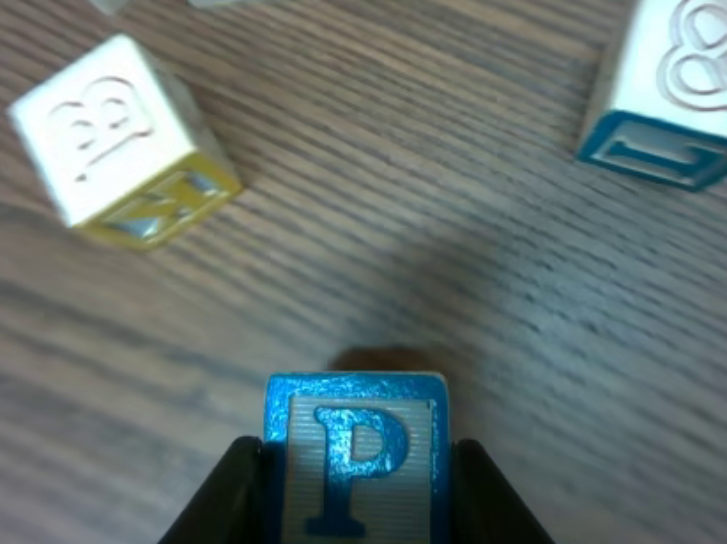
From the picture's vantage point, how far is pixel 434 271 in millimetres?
133

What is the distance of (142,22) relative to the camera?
15.2 centimetres

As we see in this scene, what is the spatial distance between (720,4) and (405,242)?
0.077 metres

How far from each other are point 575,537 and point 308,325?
74mm

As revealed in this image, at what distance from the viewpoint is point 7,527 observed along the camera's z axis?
13.8 cm

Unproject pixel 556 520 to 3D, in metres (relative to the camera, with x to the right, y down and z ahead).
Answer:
(0.041, 0.053, 0.122)

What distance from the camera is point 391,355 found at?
13.1cm

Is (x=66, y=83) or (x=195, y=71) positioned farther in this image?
(x=195, y=71)

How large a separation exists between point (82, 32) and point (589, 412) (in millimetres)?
160

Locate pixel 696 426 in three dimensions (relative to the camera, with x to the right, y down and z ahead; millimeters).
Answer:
(71, 33, 121)

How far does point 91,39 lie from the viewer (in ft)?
0.503

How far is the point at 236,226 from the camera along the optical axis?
14.1 cm

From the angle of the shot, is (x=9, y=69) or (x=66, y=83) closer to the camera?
(x=66, y=83)

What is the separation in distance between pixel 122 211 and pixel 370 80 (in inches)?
2.60

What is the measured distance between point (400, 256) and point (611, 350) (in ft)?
0.168

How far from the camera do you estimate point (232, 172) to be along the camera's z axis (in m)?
0.135

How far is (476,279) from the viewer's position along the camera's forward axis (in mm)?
131

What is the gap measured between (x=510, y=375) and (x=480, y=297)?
1.8cm

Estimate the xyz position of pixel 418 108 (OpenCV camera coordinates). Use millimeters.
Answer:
(13, -40, 138)

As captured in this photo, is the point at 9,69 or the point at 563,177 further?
the point at 9,69

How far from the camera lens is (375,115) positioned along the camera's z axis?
0.140 metres
